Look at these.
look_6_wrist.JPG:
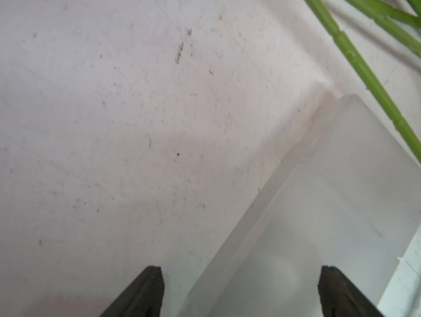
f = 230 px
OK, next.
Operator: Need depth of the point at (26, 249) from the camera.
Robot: ~10 cm
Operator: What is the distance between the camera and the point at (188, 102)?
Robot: ~11 cm
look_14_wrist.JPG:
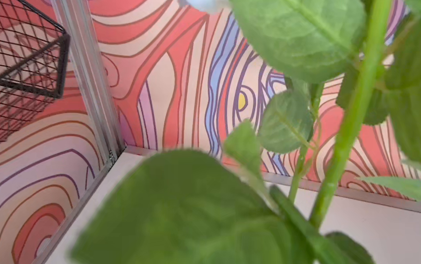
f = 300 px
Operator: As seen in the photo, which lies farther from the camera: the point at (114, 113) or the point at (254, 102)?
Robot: The point at (114, 113)
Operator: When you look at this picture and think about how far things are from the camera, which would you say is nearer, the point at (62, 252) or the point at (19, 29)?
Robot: The point at (19, 29)
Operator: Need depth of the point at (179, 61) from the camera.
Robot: ~50 cm
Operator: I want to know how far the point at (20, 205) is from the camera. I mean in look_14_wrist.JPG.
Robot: ~49 cm
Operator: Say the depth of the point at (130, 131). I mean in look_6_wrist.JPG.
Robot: ~11 cm
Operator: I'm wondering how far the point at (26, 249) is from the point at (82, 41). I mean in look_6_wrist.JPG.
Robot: ~8 cm
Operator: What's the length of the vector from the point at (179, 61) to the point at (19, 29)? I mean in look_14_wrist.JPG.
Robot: ~23 cm
